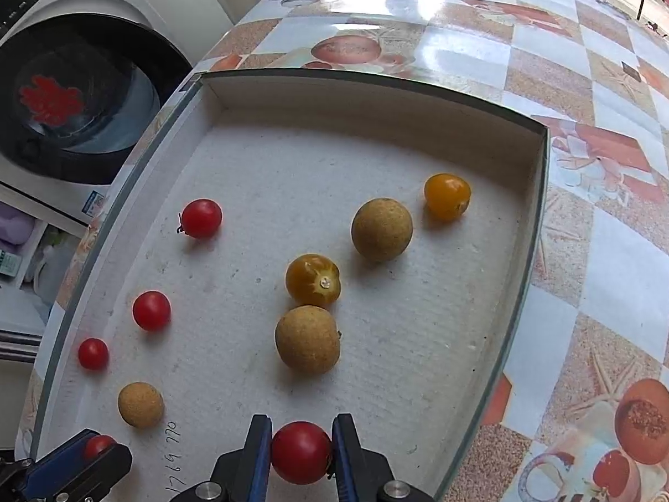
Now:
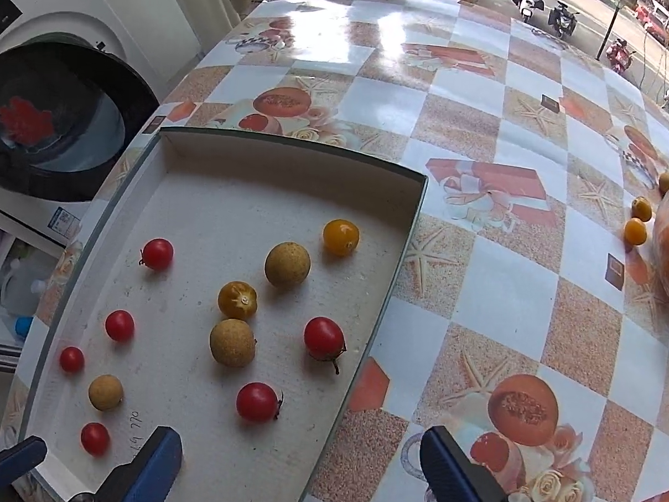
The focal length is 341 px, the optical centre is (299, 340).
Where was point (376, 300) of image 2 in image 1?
[494, 280]
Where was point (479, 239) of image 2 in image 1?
[597, 211]
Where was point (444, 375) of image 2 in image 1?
[573, 380]
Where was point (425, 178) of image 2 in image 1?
[545, 129]
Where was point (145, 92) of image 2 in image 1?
[181, 64]
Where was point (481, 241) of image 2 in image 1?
[600, 214]
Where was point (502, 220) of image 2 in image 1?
[616, 192]
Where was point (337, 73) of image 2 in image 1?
[406, 23]
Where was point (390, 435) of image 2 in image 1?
[510, 458]
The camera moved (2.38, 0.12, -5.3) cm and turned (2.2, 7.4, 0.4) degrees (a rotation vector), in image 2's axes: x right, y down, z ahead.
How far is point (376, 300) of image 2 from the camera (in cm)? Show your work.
Same point in image 1: (494, 280)
Lens distortion: too large to triangulate
Depth by eye ≈ 19.6 cm
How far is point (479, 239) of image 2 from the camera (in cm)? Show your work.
Same point in image 1: (597, 211)
Lens distortion: too large to triangulate
Depth by eye ≈ 19.3 cm
